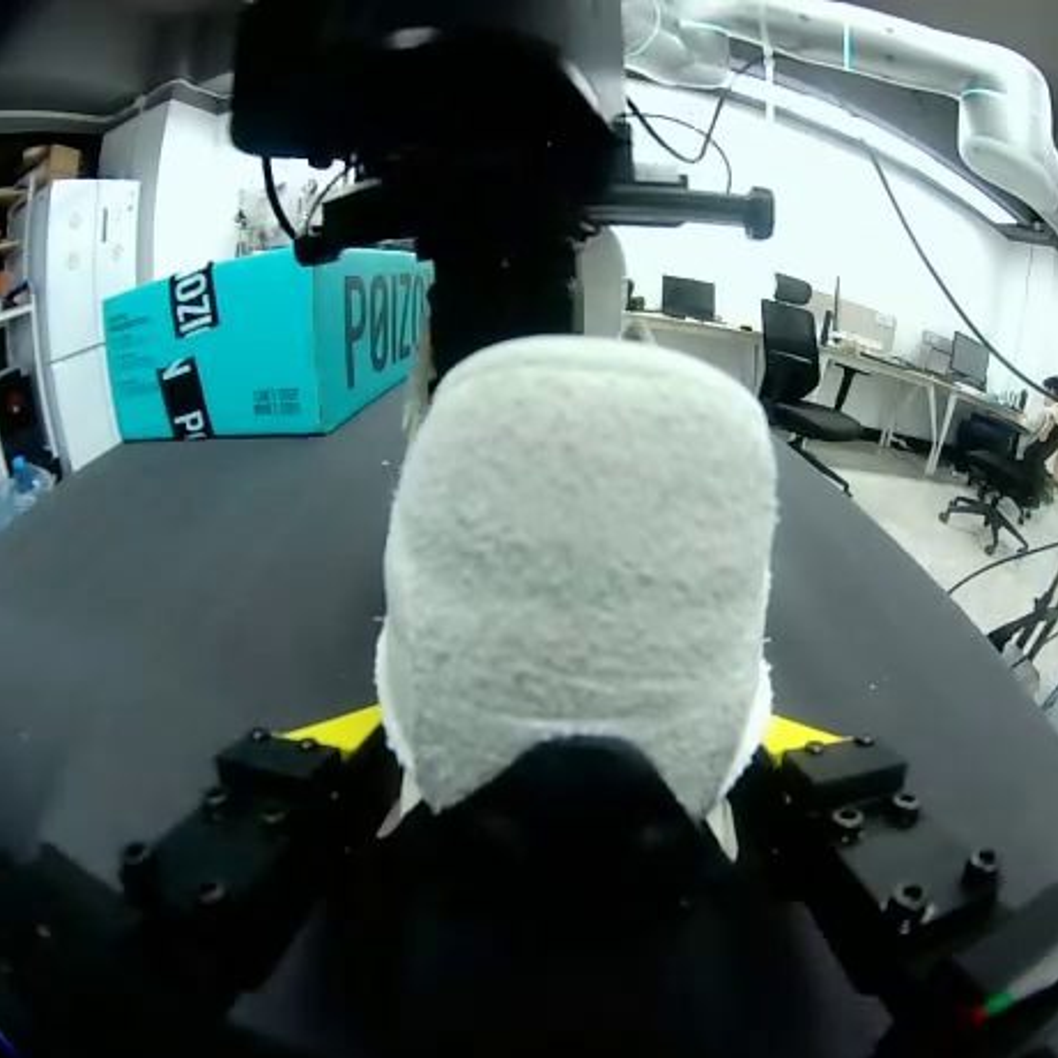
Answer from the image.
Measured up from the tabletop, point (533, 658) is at 79 mm.
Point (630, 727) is 71 mm above the tabletop.
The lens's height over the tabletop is 124 mm.
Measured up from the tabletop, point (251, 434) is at 0 mm.
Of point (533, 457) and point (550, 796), point (533, 457) is higher.
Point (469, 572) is 88 mm above the tabletop.
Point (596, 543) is 93 mm above the tabletop.
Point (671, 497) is 99 mm above the tabletop.
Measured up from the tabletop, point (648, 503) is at 98 mm.
